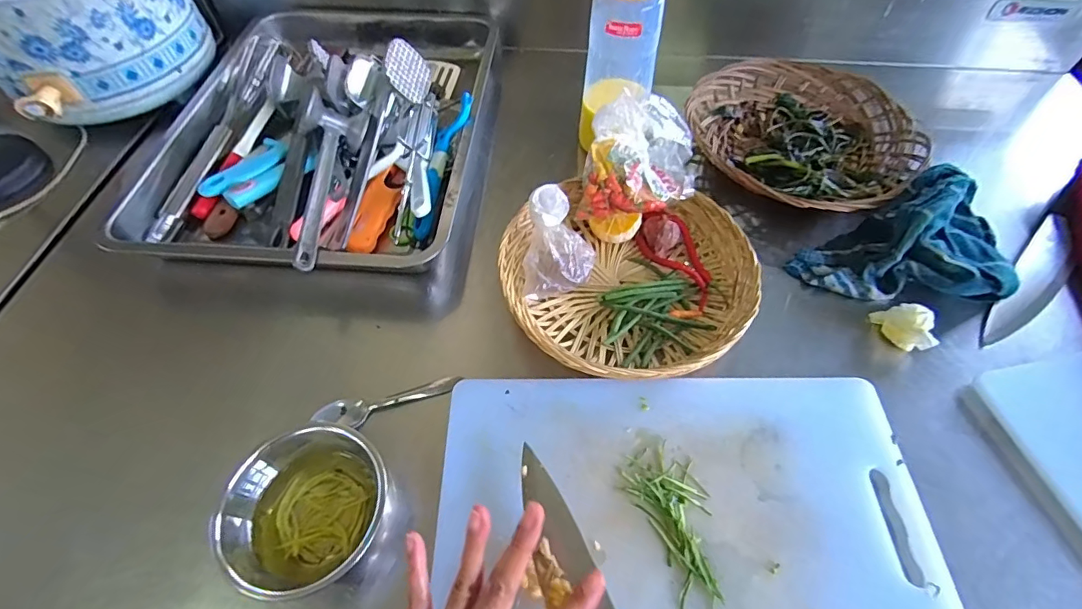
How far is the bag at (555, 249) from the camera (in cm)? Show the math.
Opposite edges: (557, 184), (556, 296)
Real size ≈ 10.2 cm
Apparent size = √((557 - 556)² + (296 - 184)²) = 112 px
Focal length ≈ 490 px
Depth = focal length · real size / apparent size = 490 · 10.2 / 112 = 44.6 cm
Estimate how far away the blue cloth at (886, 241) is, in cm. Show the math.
Opposite edges: (783, 269), (1015, 269)
Real size ≈ 21.8 cm
Apparent size = 1015 - 783 = 232 px
Depth = focal length · real size / apparent size = 490 · 21.8 / 232 = 46.0 cm
